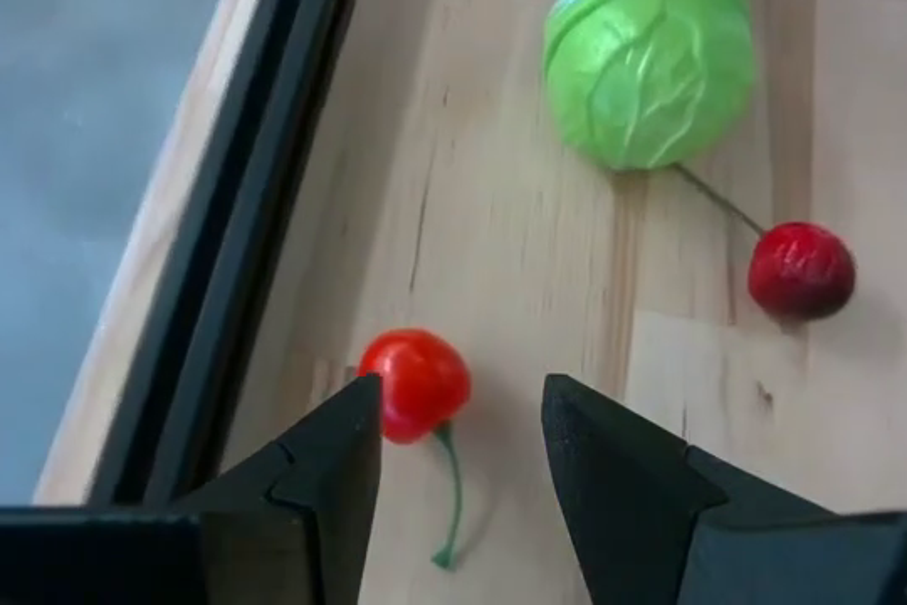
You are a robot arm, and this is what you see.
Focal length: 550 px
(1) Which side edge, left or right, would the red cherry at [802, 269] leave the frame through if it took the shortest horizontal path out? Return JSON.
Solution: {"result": "right"}
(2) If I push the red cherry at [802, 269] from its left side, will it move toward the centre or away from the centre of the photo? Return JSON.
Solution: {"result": "away from the centre"}
